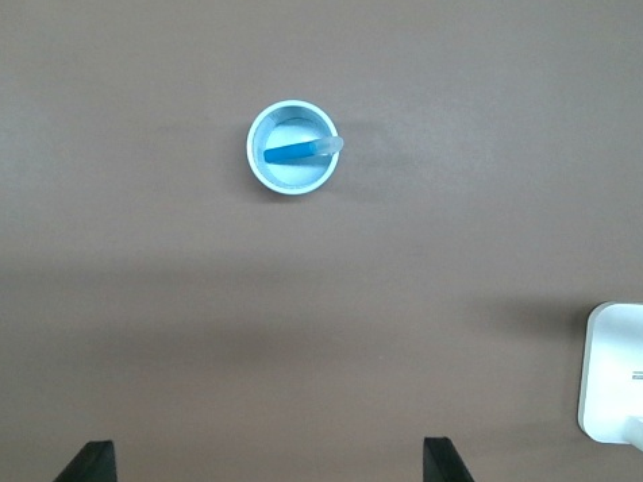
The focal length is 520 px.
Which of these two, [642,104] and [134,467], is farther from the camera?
[134,467]

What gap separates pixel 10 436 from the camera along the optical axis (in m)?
0.632

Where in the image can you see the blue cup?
(273,174)

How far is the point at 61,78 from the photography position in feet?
1.939

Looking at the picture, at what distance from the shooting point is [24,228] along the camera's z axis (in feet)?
1.992

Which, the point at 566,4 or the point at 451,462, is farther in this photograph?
the point at 566,4

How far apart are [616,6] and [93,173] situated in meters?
0.611

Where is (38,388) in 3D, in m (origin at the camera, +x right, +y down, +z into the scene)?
(-0.351, 0.183, 0.626)

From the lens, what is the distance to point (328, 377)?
2.045ft

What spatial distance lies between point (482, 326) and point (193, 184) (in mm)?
376

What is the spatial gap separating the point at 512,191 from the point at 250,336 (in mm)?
347

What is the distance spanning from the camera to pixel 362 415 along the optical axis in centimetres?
62.8

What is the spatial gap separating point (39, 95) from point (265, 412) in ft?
1.499

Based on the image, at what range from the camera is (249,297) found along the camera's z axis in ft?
2.016

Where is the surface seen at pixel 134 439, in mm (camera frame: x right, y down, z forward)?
(-233, 247, 632)

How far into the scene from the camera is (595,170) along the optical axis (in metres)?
0.599

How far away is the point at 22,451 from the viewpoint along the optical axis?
63.4 cm

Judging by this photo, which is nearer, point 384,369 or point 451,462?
point 451,462
